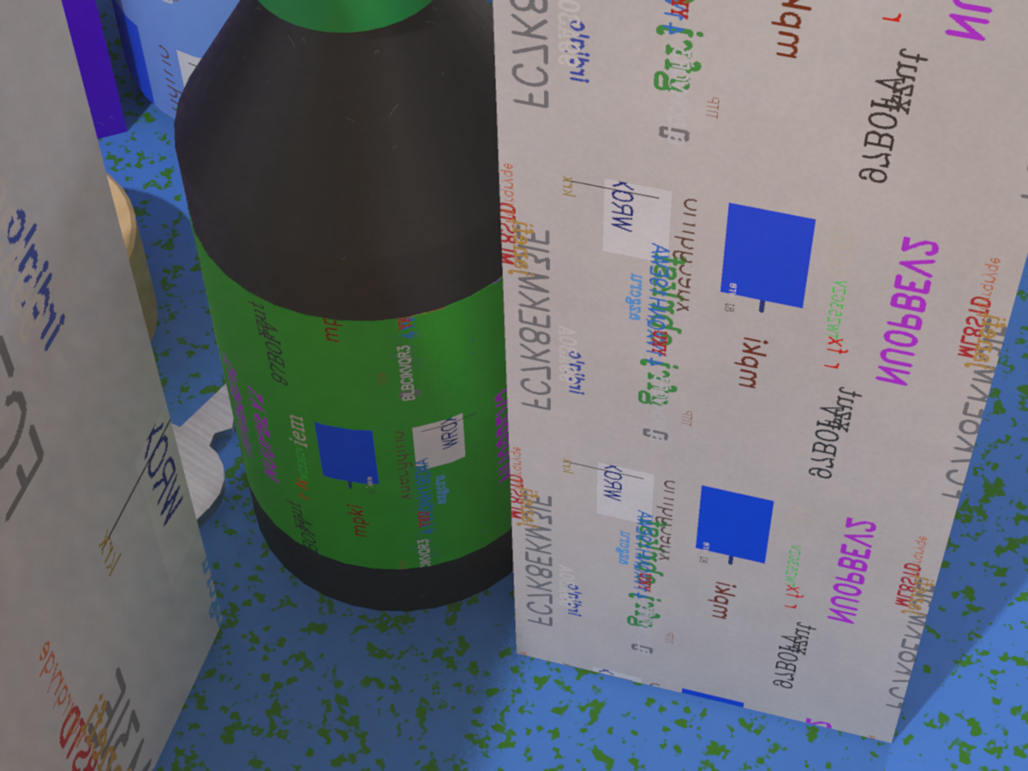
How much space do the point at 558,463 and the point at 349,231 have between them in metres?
0.052

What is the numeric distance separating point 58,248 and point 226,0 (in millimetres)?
153

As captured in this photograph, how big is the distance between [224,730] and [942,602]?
0.443 feet

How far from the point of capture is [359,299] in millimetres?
305

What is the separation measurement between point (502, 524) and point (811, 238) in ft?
0.397

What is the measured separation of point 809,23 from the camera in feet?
0.766

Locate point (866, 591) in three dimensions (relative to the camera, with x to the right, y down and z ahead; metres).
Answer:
(0.057, 0.033, 0.322)

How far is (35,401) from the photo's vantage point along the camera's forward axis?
0.901 feet

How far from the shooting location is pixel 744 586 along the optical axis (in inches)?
13.03

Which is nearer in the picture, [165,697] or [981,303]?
[981,303]

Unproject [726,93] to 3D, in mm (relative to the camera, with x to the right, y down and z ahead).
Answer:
(26, -36, 246)

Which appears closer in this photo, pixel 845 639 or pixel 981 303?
pixel 981 303

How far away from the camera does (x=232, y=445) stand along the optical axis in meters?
0.401

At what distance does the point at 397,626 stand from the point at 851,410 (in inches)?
4.71

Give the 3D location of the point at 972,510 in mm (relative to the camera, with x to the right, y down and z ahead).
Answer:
(89, 24, 388)

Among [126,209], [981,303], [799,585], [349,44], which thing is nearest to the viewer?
[981,303]

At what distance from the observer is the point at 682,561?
33.0 cm

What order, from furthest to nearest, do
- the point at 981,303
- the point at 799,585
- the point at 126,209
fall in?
the point at 126,209 → the point at 799,585 → the point at 981,303

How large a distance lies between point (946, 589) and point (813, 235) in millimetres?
137

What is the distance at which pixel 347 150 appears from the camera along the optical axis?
0.291 meters

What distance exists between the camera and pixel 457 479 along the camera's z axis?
0.347 m

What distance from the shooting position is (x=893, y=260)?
0.261 m

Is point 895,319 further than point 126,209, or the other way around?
point 126,209
